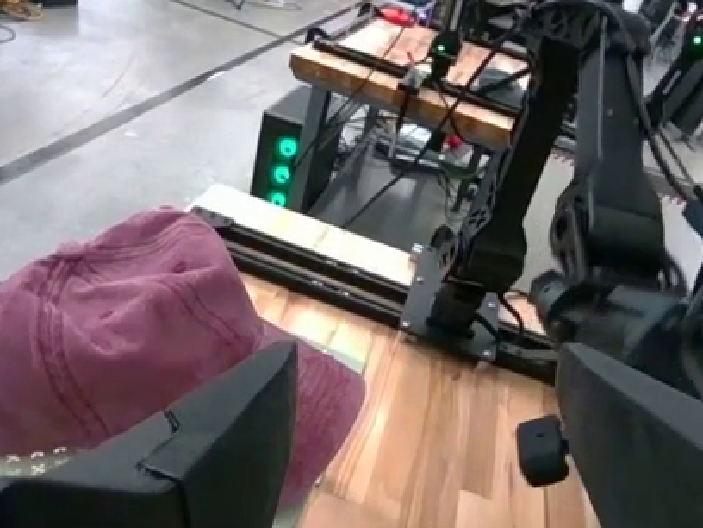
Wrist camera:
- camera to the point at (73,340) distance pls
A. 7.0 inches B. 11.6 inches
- B
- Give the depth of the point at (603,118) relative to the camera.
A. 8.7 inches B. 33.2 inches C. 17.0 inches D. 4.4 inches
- C
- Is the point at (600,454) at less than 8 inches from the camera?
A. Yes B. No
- A
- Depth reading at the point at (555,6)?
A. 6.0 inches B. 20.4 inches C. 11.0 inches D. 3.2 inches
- B
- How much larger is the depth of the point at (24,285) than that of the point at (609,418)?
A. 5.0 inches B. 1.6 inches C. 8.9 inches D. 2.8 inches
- C
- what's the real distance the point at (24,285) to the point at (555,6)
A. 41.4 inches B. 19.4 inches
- B
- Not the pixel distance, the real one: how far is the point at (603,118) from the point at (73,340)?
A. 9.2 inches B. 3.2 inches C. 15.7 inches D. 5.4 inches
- C
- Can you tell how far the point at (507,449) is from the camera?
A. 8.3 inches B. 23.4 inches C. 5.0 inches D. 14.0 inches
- B
